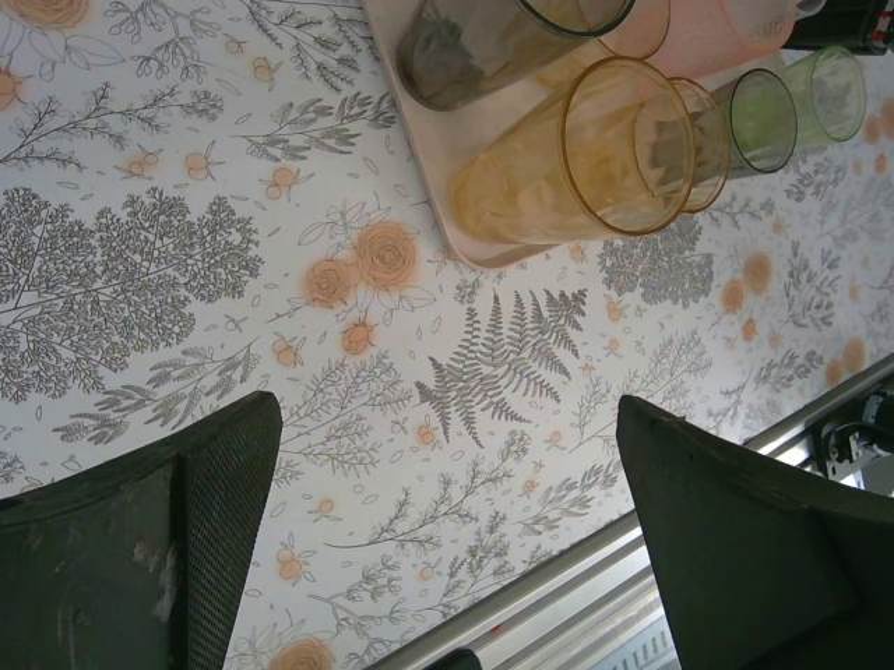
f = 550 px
Input: Please find the distance between the tray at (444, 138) and the gripper's fingertips. Answer in millimetres. Just the number.
Output: 261
